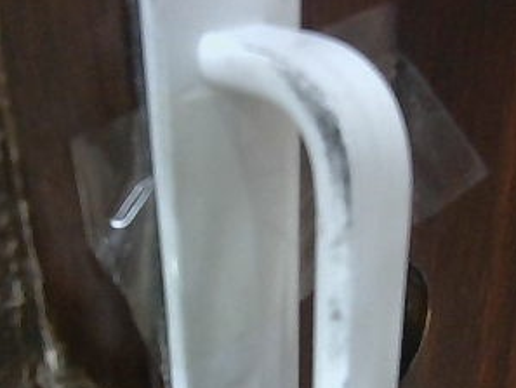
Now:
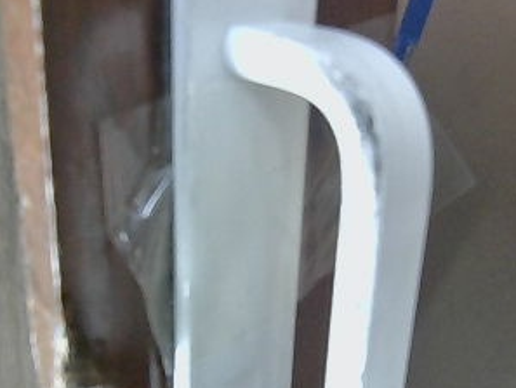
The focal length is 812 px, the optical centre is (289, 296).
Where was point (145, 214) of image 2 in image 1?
moved
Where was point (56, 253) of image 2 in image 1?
moved
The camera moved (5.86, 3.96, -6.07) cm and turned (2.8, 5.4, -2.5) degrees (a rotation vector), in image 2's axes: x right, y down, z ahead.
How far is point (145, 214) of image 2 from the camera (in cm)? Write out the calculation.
In image 1: it moved, so can't triangulate
Depth ≈ 12.2 cm
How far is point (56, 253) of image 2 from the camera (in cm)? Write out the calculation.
In image 1: it moved, so can't triangulate
Depth ≈ 11.6 cm
